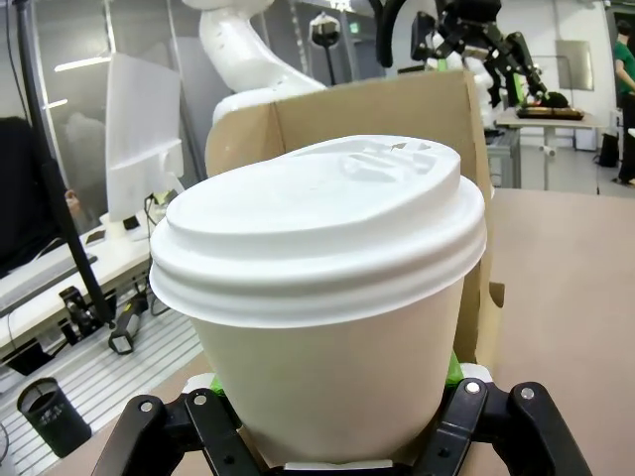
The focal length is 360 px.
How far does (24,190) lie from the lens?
1022 millimetres

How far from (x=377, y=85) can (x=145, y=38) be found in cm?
330.1

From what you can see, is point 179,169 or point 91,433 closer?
point 91,433

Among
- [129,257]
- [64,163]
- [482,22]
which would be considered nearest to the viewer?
[482,22]

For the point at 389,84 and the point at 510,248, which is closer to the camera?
the point at 389,84

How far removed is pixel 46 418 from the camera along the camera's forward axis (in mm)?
361

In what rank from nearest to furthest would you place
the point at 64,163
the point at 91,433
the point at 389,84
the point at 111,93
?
the point at 389,84 → the point at 91,433 → the point at 111,93 → the point at 64,163

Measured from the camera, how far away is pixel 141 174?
76.9 cm

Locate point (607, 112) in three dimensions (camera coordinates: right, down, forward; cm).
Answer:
(456.2, -209.7, 405.6)

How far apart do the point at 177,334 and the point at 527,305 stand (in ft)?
2.003

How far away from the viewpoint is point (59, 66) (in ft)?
6.449

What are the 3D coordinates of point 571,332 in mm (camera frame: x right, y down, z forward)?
(233, 80, 268)

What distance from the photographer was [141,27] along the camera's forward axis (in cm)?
243.9

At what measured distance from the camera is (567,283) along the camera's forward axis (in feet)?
1.099

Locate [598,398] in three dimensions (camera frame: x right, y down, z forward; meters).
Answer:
(0.211, 0.114, 0.194)

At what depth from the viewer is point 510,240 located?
457mm

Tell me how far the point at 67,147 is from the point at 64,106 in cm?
31.9

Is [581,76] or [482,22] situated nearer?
[482,22]

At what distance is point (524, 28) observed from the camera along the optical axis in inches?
170.11

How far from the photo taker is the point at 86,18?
78.95 inches

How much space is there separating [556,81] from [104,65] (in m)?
6.003

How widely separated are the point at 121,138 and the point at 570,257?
2.762ft
